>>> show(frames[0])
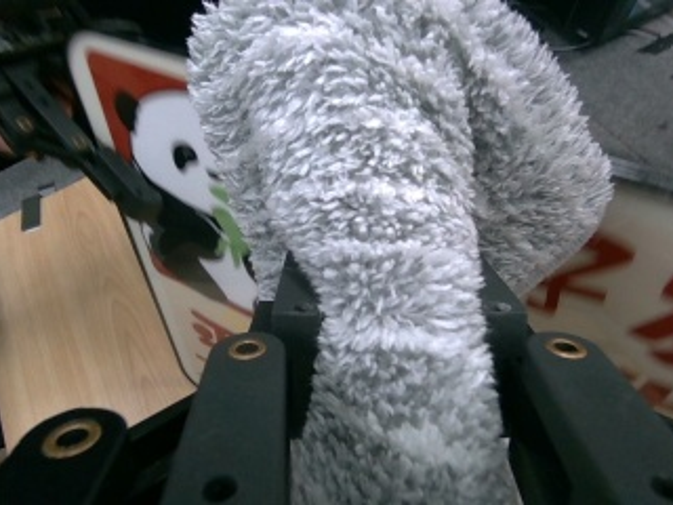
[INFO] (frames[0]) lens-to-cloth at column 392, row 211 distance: 7.6 cm
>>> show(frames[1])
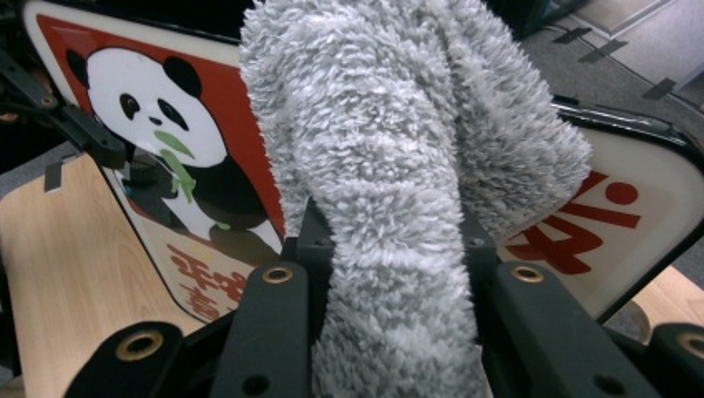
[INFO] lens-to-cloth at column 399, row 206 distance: 7.5 cm
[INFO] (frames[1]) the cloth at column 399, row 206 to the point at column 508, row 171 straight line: 3.7 cm
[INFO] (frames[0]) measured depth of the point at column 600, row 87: 136.9 cm
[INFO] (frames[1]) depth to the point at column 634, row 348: 6.3 cm
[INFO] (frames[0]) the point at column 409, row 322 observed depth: 7.3 cm
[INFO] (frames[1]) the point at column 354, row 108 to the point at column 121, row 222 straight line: 46.4 cm
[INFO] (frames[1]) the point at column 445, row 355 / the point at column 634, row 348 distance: 3.2 cm
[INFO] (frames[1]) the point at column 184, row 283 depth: 32.1 cm
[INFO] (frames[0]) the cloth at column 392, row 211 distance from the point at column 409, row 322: 1.9 cm
